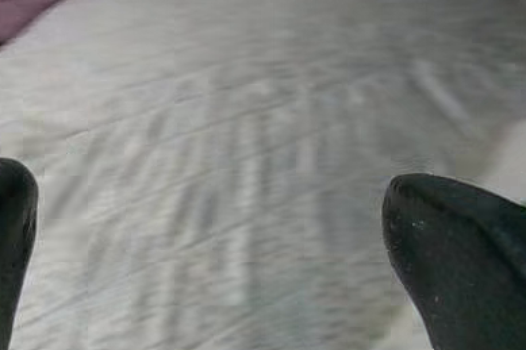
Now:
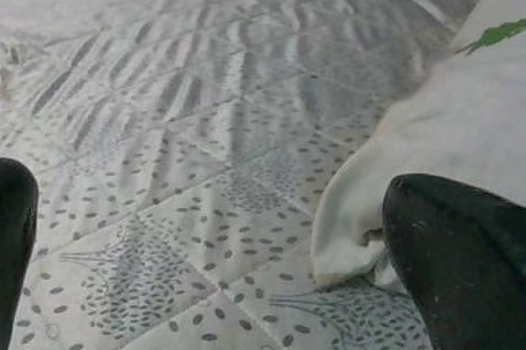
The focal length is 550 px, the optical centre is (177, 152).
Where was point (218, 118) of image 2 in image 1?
[233, 246]
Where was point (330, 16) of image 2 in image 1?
[346, 111]
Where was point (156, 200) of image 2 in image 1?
out of view
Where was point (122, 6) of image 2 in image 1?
[135, 89]
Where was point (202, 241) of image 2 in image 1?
out of view
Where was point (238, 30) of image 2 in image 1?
[253, 127]
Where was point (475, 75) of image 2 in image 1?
hidden
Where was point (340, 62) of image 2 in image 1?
[357, 174]
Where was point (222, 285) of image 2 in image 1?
out of view
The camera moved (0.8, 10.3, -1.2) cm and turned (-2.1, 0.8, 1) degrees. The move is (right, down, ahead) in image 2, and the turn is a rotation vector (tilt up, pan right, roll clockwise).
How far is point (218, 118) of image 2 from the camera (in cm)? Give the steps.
Same point in image 1: (233, 246)
Lens distortion: small
Corrected for the turn = (233, 246) rotated by (2.1, -0.8, -1) degrees = (226, 224)
Disparity in y = 224 - 118 = 106 px
Pixels from centre = 224 - 152 = 72 px
Depth = (focal length * move down - pixels from centre * move ahead) / disparity = (550 * 10.3 - 72 * (-1.2)) / 106 = (5665 - (-86.4)) / 106 = 5751.4 / 106 = 54.3 cm
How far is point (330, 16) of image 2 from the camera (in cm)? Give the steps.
Same point in image 1: (346, 111)
Lens distortion: small
Corrected for the turn = (346, 111) rotated by (2.1, -0.8, -1) degrees = (337, 88)
Disparity in y = 88 - 16 = 72 px
Pixels from centre = 88 - 152 = -64 px
Depth = (focal length * move down - pixels from centre * move ahead) / disparity = (550 * 10.3 - (-64) * (-1.2)) / 72 = (5665 - 76.8) / 72 = 5588.2 / 72 = 77.6 cm
